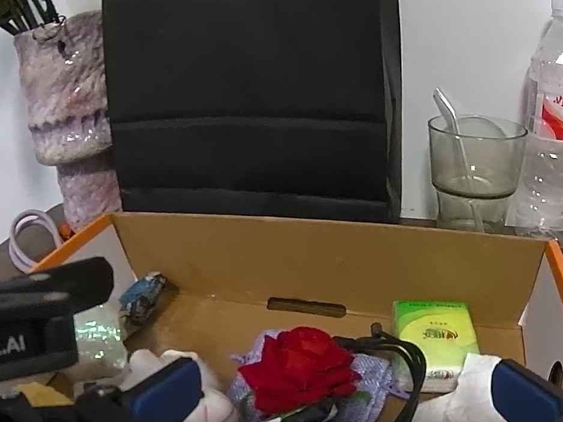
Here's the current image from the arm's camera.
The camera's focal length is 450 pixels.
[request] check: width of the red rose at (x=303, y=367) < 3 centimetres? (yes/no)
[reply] No.
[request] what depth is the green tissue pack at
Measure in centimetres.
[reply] 26.8 centimetres.
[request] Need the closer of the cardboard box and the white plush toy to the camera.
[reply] The white plush toy.
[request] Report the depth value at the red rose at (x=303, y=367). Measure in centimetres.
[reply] 21.2 centimetres.
